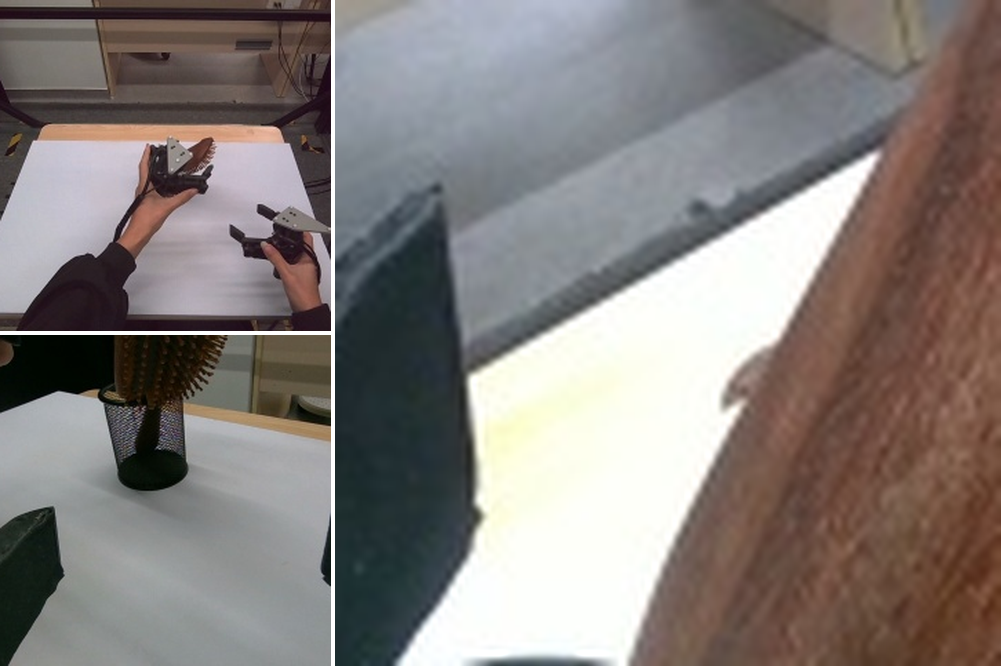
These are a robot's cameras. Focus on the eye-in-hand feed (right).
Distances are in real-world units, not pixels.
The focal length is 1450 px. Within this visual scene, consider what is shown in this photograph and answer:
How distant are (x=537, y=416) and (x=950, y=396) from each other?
34.3 centimetres

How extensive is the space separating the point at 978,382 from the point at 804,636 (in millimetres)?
21

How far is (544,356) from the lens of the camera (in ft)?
1.501

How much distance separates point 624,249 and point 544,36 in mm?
563

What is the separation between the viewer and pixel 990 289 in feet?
0.301

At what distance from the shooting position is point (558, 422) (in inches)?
16.93

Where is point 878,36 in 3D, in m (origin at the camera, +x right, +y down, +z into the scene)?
(0.251, -0.353, 1.697)

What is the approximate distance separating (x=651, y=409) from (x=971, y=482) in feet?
1.037

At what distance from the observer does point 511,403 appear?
44.5cm

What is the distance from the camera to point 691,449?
0.384 metres

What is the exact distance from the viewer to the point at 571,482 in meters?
0.394

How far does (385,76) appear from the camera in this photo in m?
2.035

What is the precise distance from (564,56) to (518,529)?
162.8cm

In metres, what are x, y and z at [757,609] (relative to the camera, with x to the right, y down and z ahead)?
(0.007, 0.021, 0.115)

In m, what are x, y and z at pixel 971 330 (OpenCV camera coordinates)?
(0.020, 0.000, 0.092)

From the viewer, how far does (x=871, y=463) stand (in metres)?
0.099

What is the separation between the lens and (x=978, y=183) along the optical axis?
0.312ft
